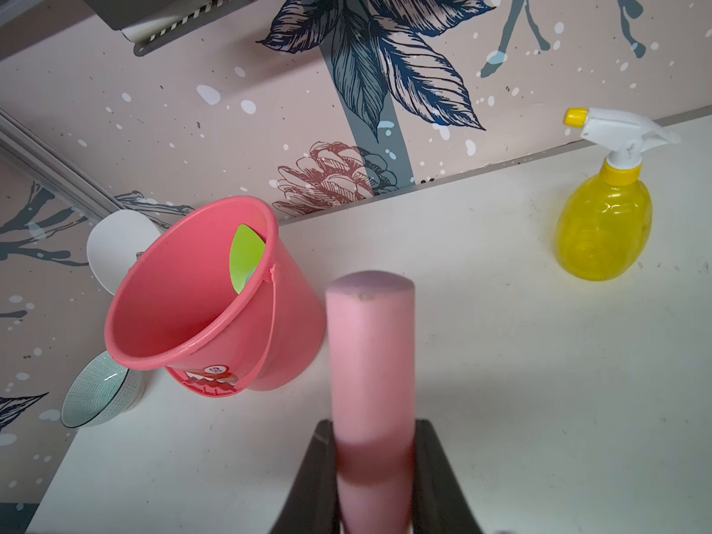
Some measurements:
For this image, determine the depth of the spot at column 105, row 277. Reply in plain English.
512 millimeters, roughly.
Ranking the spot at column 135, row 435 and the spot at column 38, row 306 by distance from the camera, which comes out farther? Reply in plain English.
The spot at column 38, row 306, it's more distant.
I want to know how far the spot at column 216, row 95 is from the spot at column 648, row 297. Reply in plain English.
Best guess: 667 millimeters.
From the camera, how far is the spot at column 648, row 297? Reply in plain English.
Maybe 312 millimeters.
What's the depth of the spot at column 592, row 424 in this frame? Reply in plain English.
It's about 275 millimeters away.
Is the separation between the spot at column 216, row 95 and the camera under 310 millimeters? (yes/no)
no
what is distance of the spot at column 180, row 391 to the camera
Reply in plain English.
It's 498 millimeters away.
